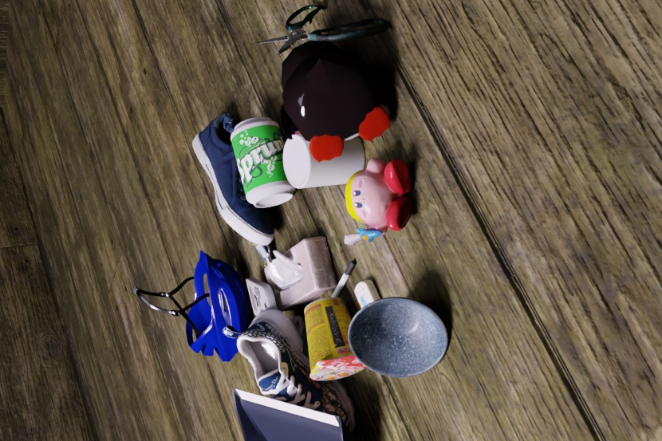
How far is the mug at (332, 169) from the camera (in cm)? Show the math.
Edges: (282, 161), (365, 161)
Physical size parallel to the image plane: about 12.5 cm
Size in the image = 365 - 282 = 83 px
Focal length: about 730 px
Distance from the camera = focal length * physical size / size in the image = 730 * 12.5 / 83 = 109.9 cm
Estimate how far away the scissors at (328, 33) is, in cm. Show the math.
Edges: (258, 43), (383, 19)
Physical size parallel to the image plane: about 18.1 cm
Size in the image = sqrt((383 - 258)^2 + (43 - 19)^2) = 127 px
Distance from the camera = focal length * physical size / size in the image = 730 * 18.1 / 127 = 104.0 cm
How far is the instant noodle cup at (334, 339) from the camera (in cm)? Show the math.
Edges: (317, 300), (339, 379)
Physical size parallel to the image plane: about 13.2 cm
Size in the image = sqrt((339 - 317)^2 + (379 - 300)^2) = 82 px
Distance from the camera = focal length * physical size / size in the image = 730 * 13.2 / 82 = 117.5 cm
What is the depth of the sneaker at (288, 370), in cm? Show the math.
Edges: (259, 313), (351, 430)
Physical size parallel to the image plane: about 24.8 cm
Size in the image = sqrt((351 - 259)^2 + (430 - 313)^2) = 149 px
Distance from the camera = focal length * physical size / size in the image = 730 * 24.8 / 149 = 121.5 cm
